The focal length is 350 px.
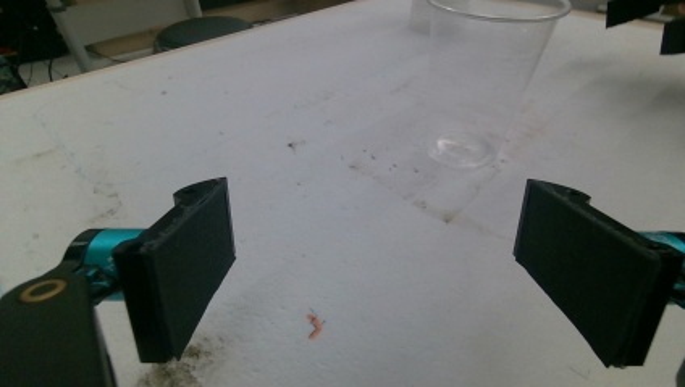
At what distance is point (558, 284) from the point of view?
86mm

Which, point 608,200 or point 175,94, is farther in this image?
point 175,94

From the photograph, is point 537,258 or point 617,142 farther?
point 617,142

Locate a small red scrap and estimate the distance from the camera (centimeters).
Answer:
[315,324], 14.7 centimeters

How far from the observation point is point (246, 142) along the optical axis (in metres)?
0.253

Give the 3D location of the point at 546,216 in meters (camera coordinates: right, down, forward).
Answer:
(0.053, 0.006, 0.091)

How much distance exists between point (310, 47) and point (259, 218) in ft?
0.897

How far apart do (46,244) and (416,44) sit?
384 mm

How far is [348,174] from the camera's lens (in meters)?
0.224

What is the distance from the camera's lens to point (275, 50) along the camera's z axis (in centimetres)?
39.2

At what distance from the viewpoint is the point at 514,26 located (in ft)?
0.545

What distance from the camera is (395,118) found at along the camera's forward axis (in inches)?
10.88

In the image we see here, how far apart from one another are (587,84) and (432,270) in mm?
274

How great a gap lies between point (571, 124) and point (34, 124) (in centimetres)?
42.0

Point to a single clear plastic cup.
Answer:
(485,81)

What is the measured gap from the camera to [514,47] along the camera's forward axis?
0.175m

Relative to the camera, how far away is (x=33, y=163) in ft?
0.778

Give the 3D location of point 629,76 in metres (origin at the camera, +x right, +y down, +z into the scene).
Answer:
(0.275, -0.113, 0.334)
